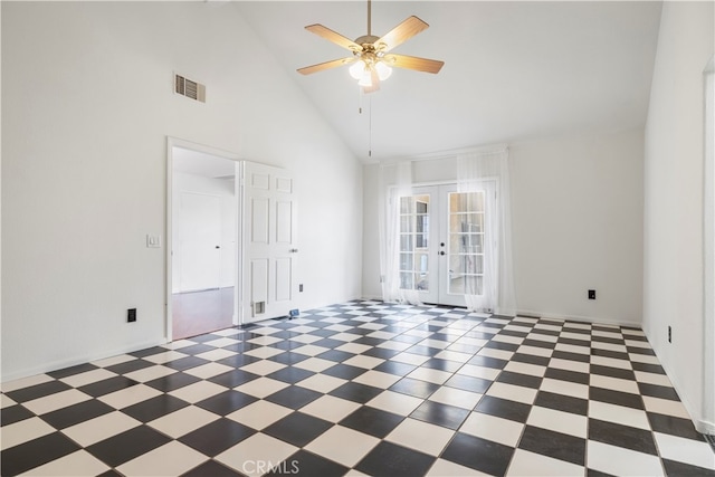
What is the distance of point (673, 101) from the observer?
3031mm

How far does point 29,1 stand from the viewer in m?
2.97

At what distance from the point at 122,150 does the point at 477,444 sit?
12.4 feet

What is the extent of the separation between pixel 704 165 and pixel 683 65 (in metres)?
0.96

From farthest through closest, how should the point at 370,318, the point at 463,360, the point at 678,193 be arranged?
the point at 370,318
the point at 463,360
the point at 678,193

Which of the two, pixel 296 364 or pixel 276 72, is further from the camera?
pixel 276 72

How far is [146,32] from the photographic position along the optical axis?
3.76 meters

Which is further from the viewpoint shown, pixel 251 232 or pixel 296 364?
pixel 251 232

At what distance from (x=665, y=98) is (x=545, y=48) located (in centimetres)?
127

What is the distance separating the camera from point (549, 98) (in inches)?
187

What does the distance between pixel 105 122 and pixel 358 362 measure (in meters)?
3.16

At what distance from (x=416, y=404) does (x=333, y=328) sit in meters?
2.27

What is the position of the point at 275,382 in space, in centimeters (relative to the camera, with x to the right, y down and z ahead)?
(-62, 109, 288)

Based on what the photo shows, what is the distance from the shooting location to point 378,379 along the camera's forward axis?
9.71 ft

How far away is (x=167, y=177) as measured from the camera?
3969 millimetres

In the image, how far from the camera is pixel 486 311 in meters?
5.72

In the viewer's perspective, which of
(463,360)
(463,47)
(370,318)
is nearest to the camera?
(463,360)

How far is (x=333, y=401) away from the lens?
2545mm

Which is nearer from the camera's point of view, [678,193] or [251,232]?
[678,193]

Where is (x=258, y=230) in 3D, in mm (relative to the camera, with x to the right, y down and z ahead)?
(-1294, -102, 4980)

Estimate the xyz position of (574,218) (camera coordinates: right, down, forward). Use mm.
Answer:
(2959, -274, 5184)

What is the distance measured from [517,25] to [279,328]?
4256mm

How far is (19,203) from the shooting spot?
9.63 ft
